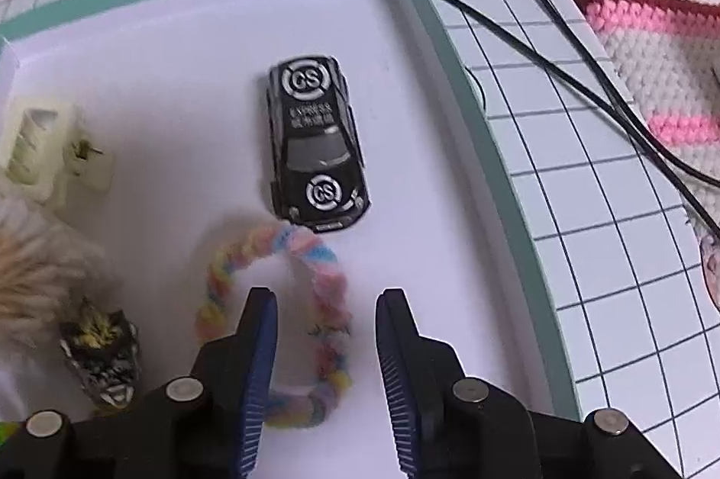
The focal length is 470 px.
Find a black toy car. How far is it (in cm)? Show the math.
Position in the image: (319, 189)
Opposite edges: (297, 58), (325, 231)
Size in the image = √((325 − 297)² + (231 − 58)²) = 175 px
Physical size ≈ 6.6 cm
Distance = focal length × physical size ÷ size in the image = 470 × 6.6 ÷ 175 = 17.7 cm
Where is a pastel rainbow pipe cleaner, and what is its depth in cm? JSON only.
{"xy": [289, 409], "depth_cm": 13.2}
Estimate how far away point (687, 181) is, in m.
0.177
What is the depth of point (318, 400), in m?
0.134
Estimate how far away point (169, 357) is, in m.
0.154
